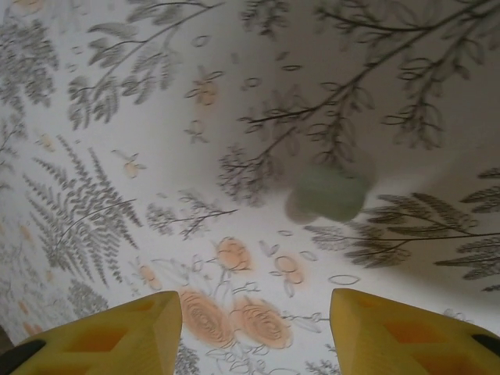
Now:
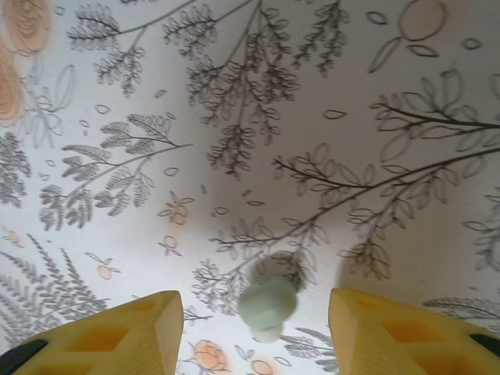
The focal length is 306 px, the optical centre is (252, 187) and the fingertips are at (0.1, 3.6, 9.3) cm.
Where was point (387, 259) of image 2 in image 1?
[440, 122]
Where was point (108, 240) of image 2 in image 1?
[134, 133]
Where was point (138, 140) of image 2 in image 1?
[166, 6]
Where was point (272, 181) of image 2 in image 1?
[312, 37]
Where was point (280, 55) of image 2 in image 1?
out of view
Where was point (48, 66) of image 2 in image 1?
out of view
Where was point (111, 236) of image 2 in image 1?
[137, 128]
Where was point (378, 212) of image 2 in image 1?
[437, 60]
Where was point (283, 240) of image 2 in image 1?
[319, 110]
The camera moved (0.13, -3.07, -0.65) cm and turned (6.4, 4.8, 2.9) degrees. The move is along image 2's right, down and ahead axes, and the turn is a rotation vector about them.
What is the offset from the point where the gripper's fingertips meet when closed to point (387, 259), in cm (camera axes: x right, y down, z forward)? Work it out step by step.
Same point in image 1: (440, 122)
Lens distortion: small
Corrected for the turn = (440, 122) rotated by (-6.4, -4.8, -2.9) degrees = (401, 151)
Parallax in y = 151 - 259 = -108 px
Pixels from centre = 151 - 187 = -36 px
Depth = (focal length * move down - pixels from centre * move ahead) / parallax = (306 * (-3.07) - (-36) * (-0.65)) / (-108) = (-939.42 - 23.4) / (-108) = -962.82 / (-108) = 8.9 cm
Right of the camera = (x - centre x) * depth / focal length = (387 - 252) * 8.9 / 306 = 3.9 cm
Down from the camera = (y - centre y) * depth / focal length = (259 - 187) * 8.9 / 306 = 2.1 cm
From the fingertips = (right, down, depth) - fingertips = (3.9, 2.1, 8.9) - (0.1, 3.6, 9.3) = (3.8, -1.5, -0.4) cm
Would closing now pinch that exact spot? maybe
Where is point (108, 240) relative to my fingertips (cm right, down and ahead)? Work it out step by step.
Same point in image 1: (134, 133)
Lens distortion: small
Corrected for the turn = (134, 133) rotated by (-6.4, -4.8, -2.9) degrees = (103, 173)
Parallax in y = 173 - 240 = -67 px
Pixels from centre = 173 - 187 = -14 px
Depth = (focal length * move down - pixels from centre * move ahead) / parallax = (306 * (-3.07) - (-14) * (-0.65)) / (-67) = (-939.42 - 9.1) / (-67) = -948.52 / (-67) = 14.2 cm
Right of the camera = (x - centre x) * depth / focal length = (108 - 252) * 14.2 / 306 = -6.7 cm
Down from the camera = (y - centre y) * depth / focal length = (240 - 187) * 14.2 / 306 = 2.5 cm
From the fingertips = (right, down, depth) - fingertips = (-6.7, 2.5, 14.2) - (0.1, 3.6, 9.3) = (-6.8, -1.1, 4.9) cm
Would closing now pinch that exact spot? no
